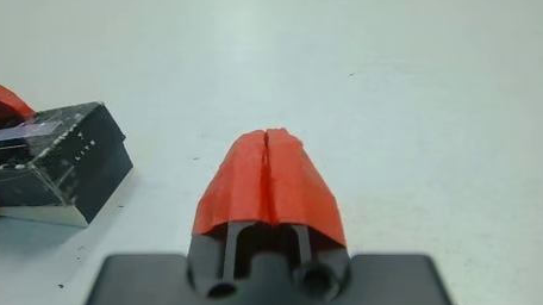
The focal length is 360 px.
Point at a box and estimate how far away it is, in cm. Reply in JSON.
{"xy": [50, 167], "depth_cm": 15.7}
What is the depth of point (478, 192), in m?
0.161
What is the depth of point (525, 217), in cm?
14.8
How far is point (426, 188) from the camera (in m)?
0.167
